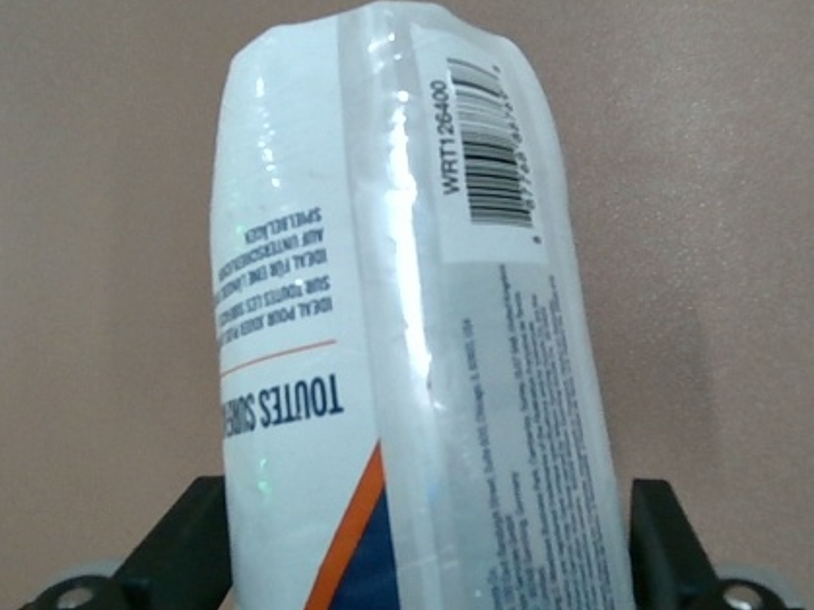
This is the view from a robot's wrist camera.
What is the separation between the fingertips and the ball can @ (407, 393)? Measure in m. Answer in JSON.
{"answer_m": 0.070}

